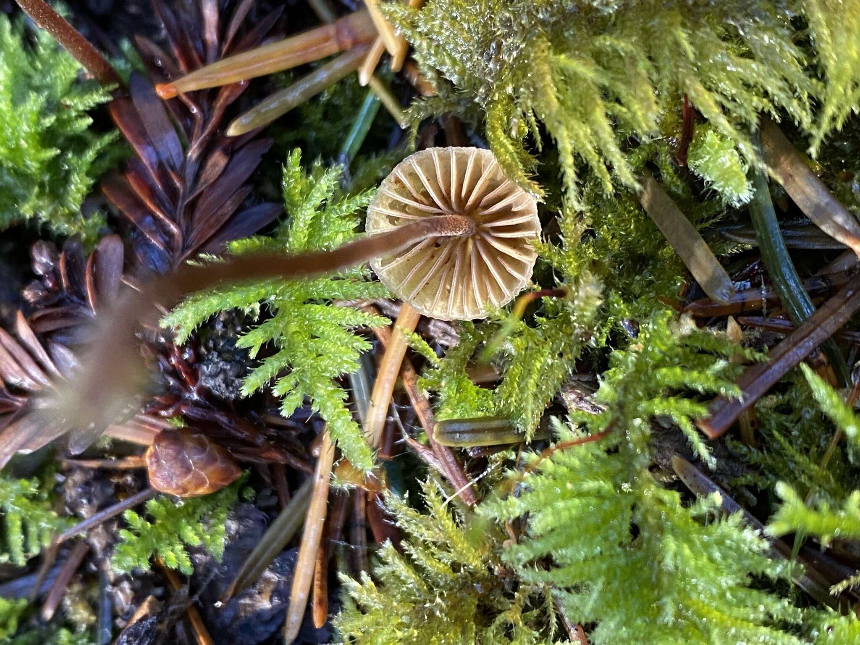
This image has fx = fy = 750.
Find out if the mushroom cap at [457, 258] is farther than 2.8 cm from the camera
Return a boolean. True
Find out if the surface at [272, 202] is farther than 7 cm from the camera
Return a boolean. False
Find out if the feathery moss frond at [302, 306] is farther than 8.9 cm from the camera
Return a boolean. False
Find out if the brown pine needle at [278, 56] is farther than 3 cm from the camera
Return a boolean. True
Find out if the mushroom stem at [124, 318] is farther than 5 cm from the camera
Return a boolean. False
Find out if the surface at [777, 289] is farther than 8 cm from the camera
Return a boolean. False
